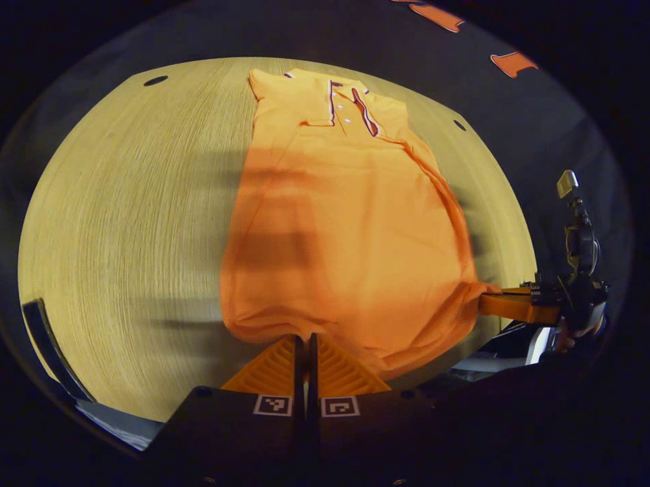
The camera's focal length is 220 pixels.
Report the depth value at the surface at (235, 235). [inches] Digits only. 7.1
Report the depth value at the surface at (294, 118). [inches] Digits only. 9.7
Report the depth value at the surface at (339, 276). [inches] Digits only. 7.7
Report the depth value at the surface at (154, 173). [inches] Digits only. 6.6
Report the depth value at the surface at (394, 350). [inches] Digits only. 7.5
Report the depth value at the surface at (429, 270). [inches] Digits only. 9.3
